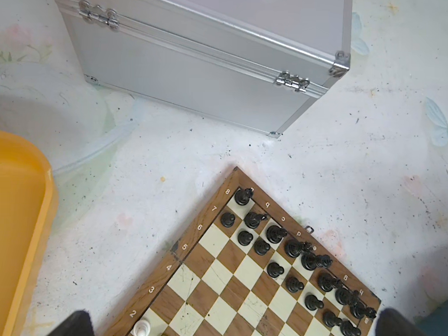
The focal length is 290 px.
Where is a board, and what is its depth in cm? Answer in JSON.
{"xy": [210, 300], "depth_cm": 30.7}
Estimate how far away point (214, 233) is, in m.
0.328
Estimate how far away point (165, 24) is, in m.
0.246
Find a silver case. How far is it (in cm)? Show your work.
Pixel: (196, 27)
Opposite edges: (65, 24), (350, 24)
Apparent size = 350 - 65 = 285 px
True size ≈ 25.7 cm
Distance = focal length · true size / apparent size = 290 · 25.7 / 285 = 26.2 cm
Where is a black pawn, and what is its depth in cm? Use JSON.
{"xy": [314, 304], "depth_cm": 32.5}
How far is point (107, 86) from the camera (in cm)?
35.1
